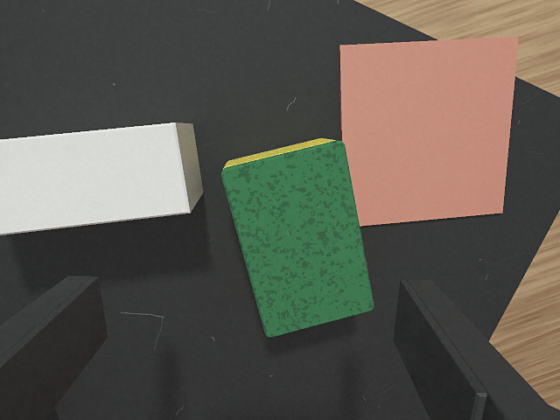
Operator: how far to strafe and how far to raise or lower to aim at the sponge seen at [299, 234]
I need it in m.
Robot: The offset is 0.018 m right and 0.006 m up.
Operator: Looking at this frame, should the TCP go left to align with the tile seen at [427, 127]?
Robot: No.
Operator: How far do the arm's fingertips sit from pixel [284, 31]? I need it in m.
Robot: I'd put it at 0.138 m.
